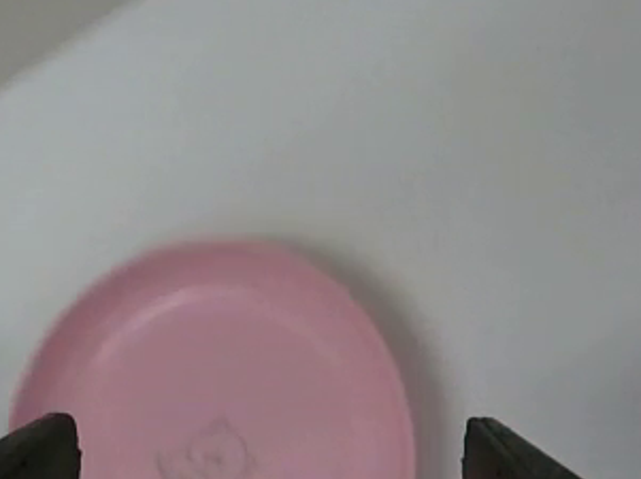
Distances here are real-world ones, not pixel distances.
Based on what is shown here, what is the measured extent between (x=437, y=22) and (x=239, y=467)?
0.747ft

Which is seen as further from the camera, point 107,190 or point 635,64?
point 107,190

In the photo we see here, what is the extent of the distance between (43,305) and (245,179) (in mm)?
127

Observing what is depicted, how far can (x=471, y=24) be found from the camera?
40.3cm

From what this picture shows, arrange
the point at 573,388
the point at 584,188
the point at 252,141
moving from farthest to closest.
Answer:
the point at 252,141 > the point at 584,188 > the point at 573,388

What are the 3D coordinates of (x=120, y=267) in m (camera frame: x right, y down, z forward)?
(-0.096, 0.014, 0.401)

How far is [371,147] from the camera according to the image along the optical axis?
400 mm

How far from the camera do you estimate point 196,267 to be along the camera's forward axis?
1.296 feet

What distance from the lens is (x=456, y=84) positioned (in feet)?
1.298

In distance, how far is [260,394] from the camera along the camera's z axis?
0.375m

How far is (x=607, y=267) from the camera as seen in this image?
347mm

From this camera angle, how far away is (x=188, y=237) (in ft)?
1.368

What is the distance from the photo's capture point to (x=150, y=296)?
1.323ft

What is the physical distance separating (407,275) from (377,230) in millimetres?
26

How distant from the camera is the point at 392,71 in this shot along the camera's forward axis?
1.341 ft

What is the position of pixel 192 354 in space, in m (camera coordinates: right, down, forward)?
(-0.061, 0.055, 0.393)

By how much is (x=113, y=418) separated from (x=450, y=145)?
8.05 inches

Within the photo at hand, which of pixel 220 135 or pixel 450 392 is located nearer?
pixel 450 392

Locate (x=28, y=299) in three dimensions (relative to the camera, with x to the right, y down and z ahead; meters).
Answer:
(-0.155, 0.032, 0.439)

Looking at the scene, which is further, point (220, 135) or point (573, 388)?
point (220, 135)

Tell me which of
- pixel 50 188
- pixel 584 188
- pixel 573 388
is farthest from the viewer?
pixel 50 188

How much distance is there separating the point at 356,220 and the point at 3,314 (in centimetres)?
19.9

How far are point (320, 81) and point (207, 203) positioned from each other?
0.081m
